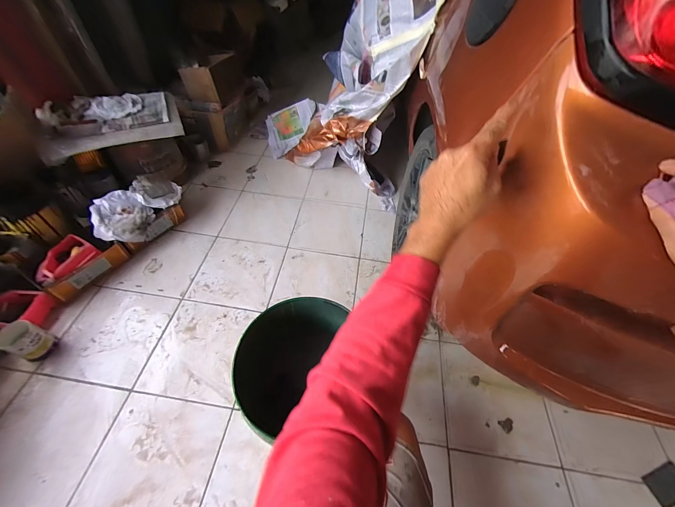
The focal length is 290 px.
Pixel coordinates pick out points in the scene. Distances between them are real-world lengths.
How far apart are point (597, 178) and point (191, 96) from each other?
1.589 m

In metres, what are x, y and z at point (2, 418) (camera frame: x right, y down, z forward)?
(-0.881, 0.434, 0.749)

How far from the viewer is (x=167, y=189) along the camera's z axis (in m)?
1.112

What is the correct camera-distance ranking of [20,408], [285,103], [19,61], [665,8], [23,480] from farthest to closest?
[285,103] → [19,61] → [20,408] → [23,480] → [665,8]

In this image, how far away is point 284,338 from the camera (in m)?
0.658

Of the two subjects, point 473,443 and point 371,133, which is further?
point 371,133

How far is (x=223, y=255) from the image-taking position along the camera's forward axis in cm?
111.8

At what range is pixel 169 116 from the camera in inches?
42.71

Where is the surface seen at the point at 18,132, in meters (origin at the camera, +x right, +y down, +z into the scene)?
(-1.173, -0.446, 1.048)

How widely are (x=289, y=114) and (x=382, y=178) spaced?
0.634 m

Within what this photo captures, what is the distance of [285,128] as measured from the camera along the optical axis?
1545 mm

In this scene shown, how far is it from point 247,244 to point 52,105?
0.877m

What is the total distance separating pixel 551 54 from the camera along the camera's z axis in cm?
34.4

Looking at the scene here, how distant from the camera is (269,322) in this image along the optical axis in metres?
0.639

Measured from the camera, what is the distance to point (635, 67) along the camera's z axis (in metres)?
0.283

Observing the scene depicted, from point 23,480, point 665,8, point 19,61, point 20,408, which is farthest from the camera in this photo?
point 19,61

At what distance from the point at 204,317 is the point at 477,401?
0.901 metres

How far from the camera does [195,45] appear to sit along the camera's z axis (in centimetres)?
166.4

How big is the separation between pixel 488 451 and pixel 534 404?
0.702 ft

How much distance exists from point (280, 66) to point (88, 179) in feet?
5.291

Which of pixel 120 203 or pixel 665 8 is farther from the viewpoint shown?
pixel 120 203

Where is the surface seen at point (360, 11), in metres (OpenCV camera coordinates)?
(0.083, -0.855, 1.010)
